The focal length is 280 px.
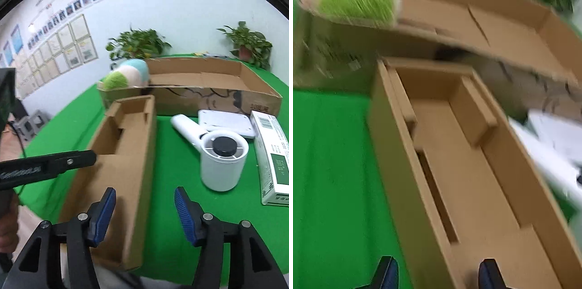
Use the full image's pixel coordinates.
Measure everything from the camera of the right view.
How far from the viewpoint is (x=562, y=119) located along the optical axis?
305 mm

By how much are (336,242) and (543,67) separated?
42.3 cm

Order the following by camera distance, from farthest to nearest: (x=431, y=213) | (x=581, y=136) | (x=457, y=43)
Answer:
1. (x=581, y=136)
2. (x=457, y=43)
3. (x=431, y=213)

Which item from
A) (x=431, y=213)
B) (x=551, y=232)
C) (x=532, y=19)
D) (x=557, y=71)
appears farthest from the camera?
(x=532, y=19)

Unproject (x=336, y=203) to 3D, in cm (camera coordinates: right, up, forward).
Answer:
(-6.5, -3.6, 16.9)

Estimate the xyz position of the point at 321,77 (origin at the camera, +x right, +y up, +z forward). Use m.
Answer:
(-0.099, 0.060, 0.222)

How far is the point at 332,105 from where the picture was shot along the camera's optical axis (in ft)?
0.74

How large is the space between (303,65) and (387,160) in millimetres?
118

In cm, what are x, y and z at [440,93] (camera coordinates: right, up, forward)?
(0.3, 4.4, 23.8)

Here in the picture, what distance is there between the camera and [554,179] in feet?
0.70

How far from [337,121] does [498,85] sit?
149mm

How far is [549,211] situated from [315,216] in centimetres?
14.6

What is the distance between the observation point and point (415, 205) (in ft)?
0.47

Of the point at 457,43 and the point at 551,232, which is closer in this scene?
the point at 551,232

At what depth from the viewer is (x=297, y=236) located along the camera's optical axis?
145 millimetres

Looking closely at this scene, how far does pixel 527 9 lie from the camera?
53.8 centimetres

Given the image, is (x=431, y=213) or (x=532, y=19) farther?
(x=532, y=19)

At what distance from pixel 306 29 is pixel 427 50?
99 millimetres

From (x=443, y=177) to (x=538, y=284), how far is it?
94 mm

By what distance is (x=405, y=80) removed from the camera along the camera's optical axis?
0.22 meters

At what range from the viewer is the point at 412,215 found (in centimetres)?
14.6

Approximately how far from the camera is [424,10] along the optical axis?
0.45m
